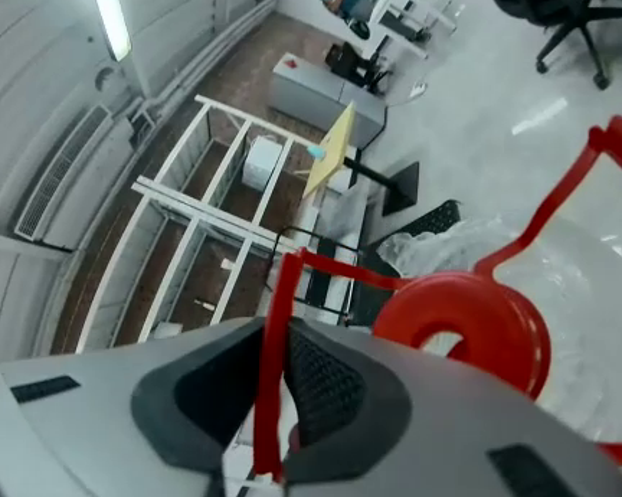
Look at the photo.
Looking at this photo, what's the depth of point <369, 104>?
It's 236.2 centimeters away.
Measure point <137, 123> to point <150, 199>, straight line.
Close to 116.3 centimeters.
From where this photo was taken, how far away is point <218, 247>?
Depth: 208.7 centimeters.
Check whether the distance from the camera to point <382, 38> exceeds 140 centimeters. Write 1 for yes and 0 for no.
1
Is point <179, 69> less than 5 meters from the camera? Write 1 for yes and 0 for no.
1
